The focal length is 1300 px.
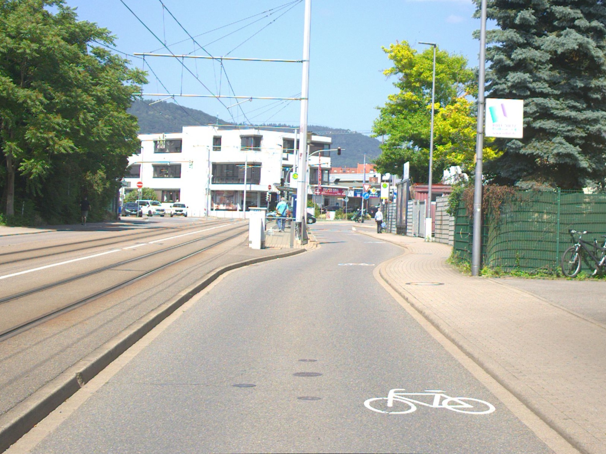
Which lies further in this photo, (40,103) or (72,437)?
(40,103)

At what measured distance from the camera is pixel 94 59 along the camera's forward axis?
65032 millimetres

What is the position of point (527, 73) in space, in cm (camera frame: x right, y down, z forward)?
(598, -408, 3450)

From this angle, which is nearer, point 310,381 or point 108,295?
point 310,381

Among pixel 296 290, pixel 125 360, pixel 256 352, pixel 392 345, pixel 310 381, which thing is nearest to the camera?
pixel 310 381

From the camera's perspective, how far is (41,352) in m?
12.2

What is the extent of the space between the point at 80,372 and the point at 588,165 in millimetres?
25563

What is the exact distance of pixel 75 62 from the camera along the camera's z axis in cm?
6266

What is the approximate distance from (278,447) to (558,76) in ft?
90.1

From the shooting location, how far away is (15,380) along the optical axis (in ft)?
33.7

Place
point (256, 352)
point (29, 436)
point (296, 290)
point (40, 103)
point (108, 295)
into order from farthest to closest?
point (40, 103)
point (296, 290)
point (108, 295)
point (256, 352)
point (29, 436)

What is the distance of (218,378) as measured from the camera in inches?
457

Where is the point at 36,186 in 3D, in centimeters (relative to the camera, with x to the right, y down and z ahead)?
(-1507, -228, 7353)

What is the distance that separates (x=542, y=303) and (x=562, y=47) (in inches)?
627

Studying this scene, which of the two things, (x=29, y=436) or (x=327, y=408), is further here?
(x=327, y=408)

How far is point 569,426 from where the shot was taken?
899cm

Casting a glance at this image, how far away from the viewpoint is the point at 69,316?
51.7 ft

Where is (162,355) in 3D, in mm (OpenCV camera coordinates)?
(-1427, 1302, 13228)

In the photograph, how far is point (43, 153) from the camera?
222 feet

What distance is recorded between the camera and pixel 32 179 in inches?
2899

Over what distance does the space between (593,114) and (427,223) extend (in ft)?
125

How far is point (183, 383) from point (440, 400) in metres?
2.28

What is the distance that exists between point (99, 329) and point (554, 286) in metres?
12.0
